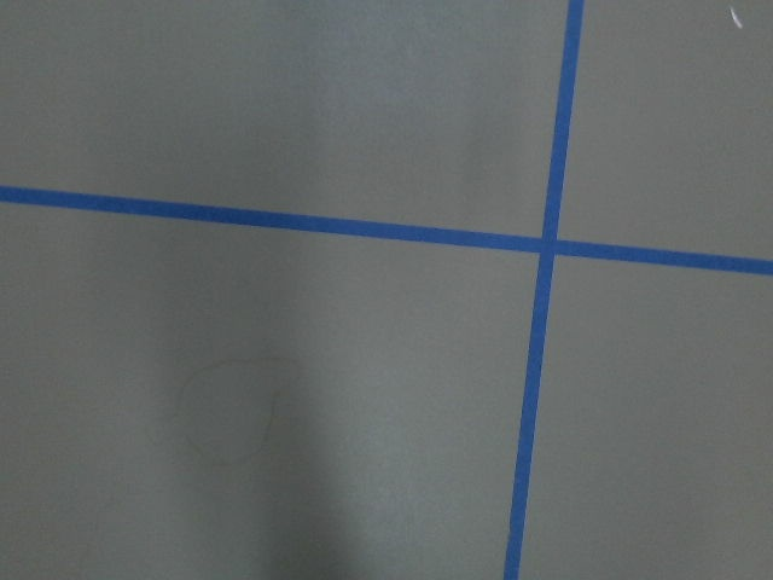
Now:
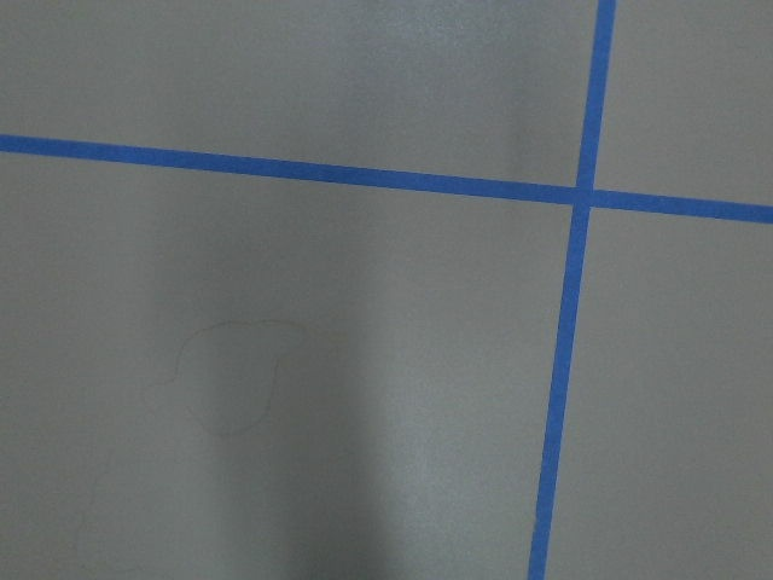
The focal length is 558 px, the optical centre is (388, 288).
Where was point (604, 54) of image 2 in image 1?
[565, 120]
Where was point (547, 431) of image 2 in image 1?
[518, 453]
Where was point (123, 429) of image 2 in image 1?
[127, 462]
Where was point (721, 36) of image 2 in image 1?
[665, 105]
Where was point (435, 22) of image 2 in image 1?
[417, 88]
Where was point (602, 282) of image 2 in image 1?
[565, 319]
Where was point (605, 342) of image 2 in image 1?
[568, 373]
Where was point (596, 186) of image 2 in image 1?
[560, 237]
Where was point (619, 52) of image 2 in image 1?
[578, 118]
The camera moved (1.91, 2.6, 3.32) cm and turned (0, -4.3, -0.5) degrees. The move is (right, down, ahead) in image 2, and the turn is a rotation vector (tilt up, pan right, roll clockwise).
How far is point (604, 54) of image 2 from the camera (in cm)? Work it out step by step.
Match in image 1: (565, 120)
Lens distortion: small
With the camera's turn undone = (565, 120) rotated by (0, 4.3, 0.5) degrees = (614, 117)
Shift in y = 117 - 54 = 63 px
Pixels from centre = 117 - 288 = -171 px
Depth = (focal length * move down - pixels from centre * move ahead) / shift = (558 * 2.6 - (-171) * 3.32) / 63 = (1450.8 - (-567.72)) / 63 = 2018.52 / 63 = 32.0 cm
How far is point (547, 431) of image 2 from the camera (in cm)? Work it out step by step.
Match in image 1: (518, 453)
Lens distortion: small
With the camera's turn undone = (518, 453) rotated by (0, 4.3, 0.5) degrees = (562, 458)
Shift in y = 458 - 431 = 27 px
Pixels from centre = 458 - 288 = 170 px
Depth = (focal length * move down - pixels from centre * move ahead) / shift = (558 * 2.6 - 170 * 3.32) / 27 = (1450.8 - 564.4) / 27 = 886.4 / 27 = 32.8 cm
